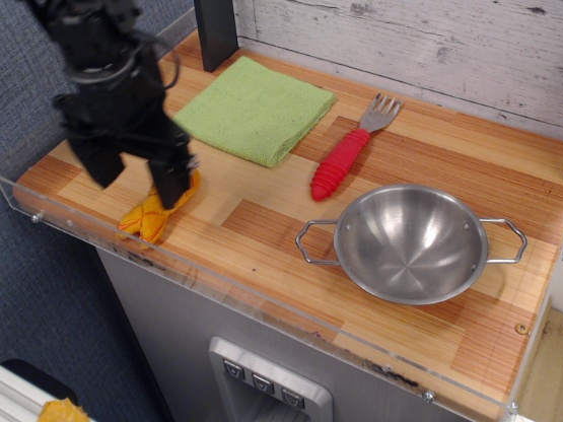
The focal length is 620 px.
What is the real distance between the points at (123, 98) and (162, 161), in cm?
4.5
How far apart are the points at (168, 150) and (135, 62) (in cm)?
5.7
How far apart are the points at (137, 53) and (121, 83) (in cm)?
2.2
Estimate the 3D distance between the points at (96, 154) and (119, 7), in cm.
12.5
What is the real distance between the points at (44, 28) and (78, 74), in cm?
3.0
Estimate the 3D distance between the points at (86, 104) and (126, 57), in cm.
4.3
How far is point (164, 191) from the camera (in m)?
0.406
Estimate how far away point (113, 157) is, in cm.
44.3
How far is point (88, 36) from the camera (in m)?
0.336
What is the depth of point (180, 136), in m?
0.379
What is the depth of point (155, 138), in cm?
37.9
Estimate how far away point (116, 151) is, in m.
0.444
